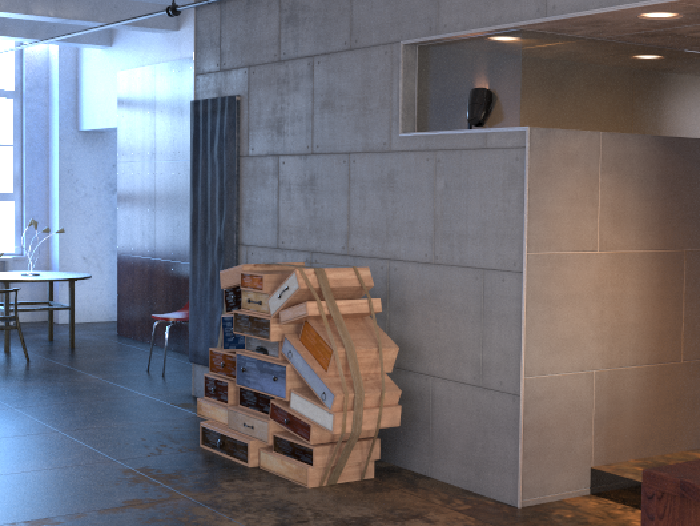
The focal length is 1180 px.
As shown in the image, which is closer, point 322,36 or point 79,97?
point 322,36

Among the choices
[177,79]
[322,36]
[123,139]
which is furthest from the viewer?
[123,139]

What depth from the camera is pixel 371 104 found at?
7.81 m

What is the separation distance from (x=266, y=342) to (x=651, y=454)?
2.53 metres

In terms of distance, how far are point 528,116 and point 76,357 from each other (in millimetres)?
7274

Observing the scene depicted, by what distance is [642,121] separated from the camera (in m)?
7.20

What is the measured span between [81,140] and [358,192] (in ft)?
28.3

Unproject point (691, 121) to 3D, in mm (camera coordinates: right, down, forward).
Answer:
(2200, -914, 7437)

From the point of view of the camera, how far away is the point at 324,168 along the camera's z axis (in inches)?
329

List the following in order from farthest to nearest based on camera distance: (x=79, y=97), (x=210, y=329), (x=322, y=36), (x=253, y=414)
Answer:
1. (x=79, y=97)
2. (x=210, y=329)
3. (x=322, y=36)
4. (x=253, y=414)

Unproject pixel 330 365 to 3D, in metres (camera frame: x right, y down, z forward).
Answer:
(-0.11, 0.60, 7.00)

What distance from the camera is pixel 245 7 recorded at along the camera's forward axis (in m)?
9.33

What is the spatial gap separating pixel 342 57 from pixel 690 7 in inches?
116

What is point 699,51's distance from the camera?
7419mm

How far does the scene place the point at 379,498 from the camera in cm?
682

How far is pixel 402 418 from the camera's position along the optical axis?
757 centimetres

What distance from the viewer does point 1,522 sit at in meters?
6.40

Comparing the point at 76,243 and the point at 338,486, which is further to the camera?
the point at 76,243

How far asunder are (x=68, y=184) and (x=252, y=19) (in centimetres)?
714

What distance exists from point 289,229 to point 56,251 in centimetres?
773

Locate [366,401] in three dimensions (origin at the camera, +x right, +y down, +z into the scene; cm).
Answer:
(10, 82, 699)

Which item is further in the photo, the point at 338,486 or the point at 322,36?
the point at 322,36

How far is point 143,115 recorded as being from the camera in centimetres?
1379
